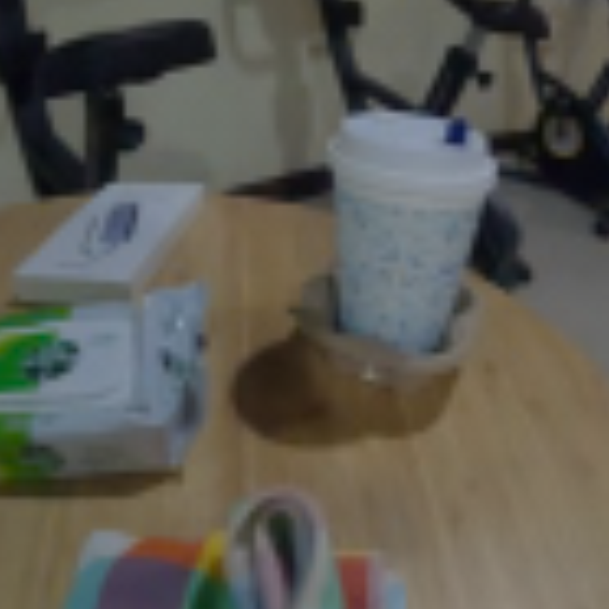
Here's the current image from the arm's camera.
**Question:** What's the straight distance from the tabletop near column 553, row 500 over to the spot at column 265, row 153 (mm)?
**Answer:** about 2278 mm

**Question:** Estimate the distance from the camera to the tabletop near column 553, row 500. Use mm.
**Answer:** about 281 mm

**Question:** farther from camera: the spot at column 232, row 245 than the spot at column 68, row 422?
**Answer:** yes

**Question:** Judging by depth only, is the spot at column 88, row 389 nearer to the viewer than the spot at column 533, row 49?
**Answer:** yes

**Question:** Camera-wise, the spot at column 62, row 507 or the spot at column 265, row 153, which is closer?
**Answer:** the spot at column 62, row 507

